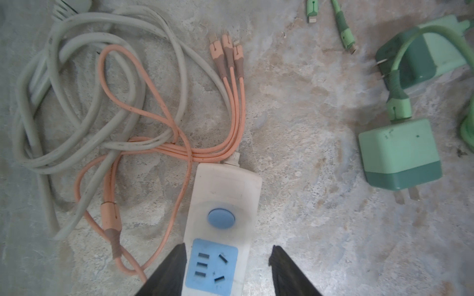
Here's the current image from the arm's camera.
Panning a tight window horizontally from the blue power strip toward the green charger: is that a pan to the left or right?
right
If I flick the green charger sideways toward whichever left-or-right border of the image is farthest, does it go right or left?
left
